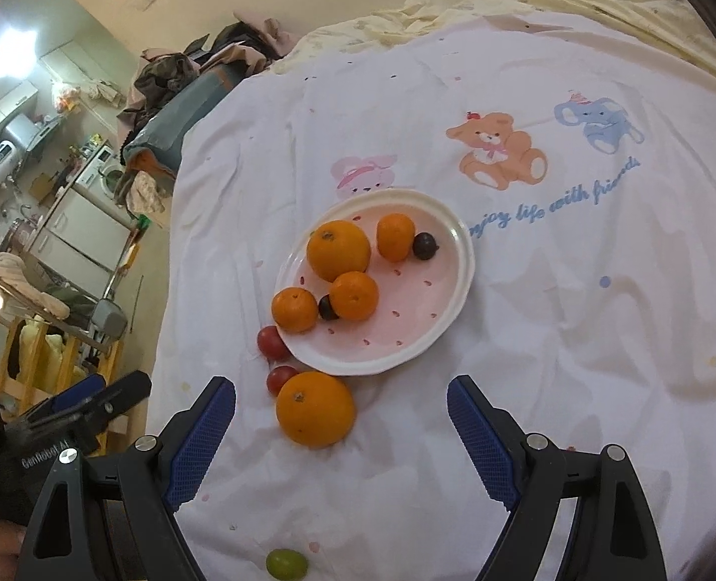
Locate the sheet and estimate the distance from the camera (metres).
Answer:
(578, 315), 0.195 metres

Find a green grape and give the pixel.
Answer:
(286, 564)

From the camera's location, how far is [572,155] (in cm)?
25.1

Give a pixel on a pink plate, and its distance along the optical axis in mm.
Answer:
[402,356], 225 mm

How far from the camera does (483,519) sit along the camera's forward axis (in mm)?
144

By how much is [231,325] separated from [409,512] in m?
0.266

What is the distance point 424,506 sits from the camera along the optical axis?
169 millimetres

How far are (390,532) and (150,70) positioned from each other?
1088 mm

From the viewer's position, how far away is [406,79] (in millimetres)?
451

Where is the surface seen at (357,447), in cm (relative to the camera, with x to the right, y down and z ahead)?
(0.1, 12.3, 22.0)

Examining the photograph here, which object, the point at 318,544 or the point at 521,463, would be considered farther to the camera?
the point at 318,544

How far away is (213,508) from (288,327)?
196mm

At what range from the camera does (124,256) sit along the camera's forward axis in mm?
2003

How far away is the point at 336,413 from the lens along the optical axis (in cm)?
21.9

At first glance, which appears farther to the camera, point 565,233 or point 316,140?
point 316,140

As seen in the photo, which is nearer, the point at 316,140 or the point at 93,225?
the point at 316,140

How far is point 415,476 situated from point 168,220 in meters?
0.975

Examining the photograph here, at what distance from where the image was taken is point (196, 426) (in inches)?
3.08

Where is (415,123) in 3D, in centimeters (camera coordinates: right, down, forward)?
(8.3, -23.4, 38.2)

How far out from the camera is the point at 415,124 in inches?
14.99
